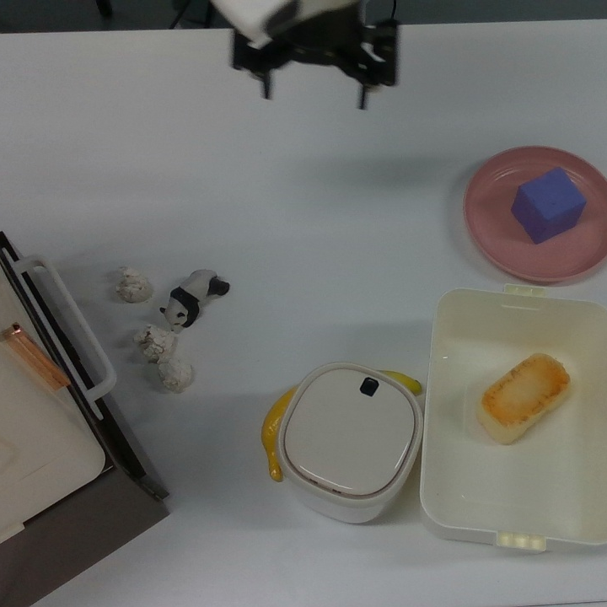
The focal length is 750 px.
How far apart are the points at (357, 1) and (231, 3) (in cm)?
11.9
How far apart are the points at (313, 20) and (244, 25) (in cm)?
7.3
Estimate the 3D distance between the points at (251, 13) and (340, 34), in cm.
10.2
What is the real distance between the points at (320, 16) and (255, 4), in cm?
6.9
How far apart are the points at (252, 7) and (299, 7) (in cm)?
3.9
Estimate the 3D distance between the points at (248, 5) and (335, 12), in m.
0.081
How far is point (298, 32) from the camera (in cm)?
59.7
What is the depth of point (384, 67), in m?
0.666
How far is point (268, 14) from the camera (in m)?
0.534
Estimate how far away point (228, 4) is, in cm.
52.8
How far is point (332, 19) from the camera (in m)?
0.585
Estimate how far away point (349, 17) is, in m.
0.598
